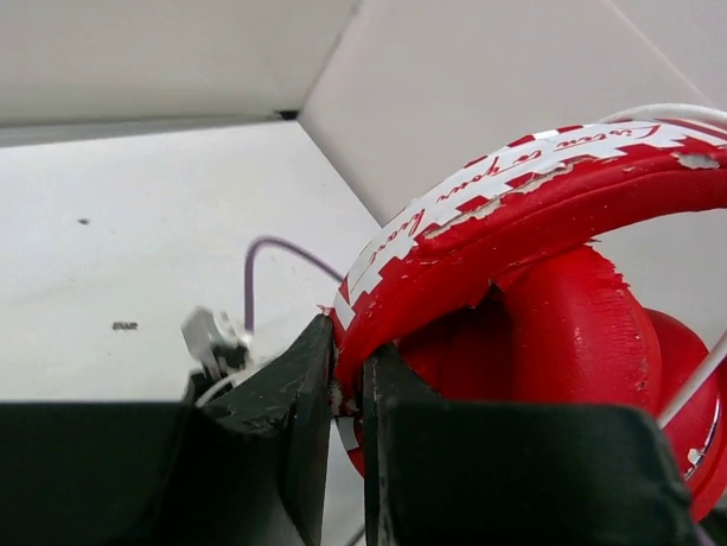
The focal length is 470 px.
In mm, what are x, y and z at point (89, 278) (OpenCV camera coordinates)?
(-353, 7, 600)

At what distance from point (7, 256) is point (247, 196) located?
0.372 metres

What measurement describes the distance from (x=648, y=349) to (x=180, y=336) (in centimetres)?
60.6

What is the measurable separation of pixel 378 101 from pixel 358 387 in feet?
2.945

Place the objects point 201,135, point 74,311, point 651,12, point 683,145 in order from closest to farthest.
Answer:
point 683,145
point 74,311
point 651,12
point 201,135

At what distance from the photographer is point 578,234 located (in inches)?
3.95

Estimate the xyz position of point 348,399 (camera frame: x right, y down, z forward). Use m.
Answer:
(-0.004, 0.033, 0.121)

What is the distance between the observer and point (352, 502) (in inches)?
24.38

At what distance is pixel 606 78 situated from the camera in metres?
0.667

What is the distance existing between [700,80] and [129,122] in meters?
0.854

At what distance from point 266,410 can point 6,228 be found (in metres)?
0.669

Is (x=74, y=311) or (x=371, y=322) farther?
(x=74, y=311)

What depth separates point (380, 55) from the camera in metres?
0.901

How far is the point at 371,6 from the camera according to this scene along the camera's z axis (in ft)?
2.887

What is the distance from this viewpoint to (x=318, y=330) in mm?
122

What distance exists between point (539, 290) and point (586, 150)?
0.032 meters

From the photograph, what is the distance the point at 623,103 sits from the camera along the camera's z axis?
2.175ft

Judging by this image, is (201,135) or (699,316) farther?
(201,135)

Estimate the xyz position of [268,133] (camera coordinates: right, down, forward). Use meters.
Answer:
(-0.197, -0.289, 0.970)

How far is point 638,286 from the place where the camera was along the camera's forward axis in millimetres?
714

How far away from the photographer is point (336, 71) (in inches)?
38.63

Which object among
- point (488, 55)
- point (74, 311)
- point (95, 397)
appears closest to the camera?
point (95, 397)

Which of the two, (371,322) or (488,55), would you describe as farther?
(488,55)
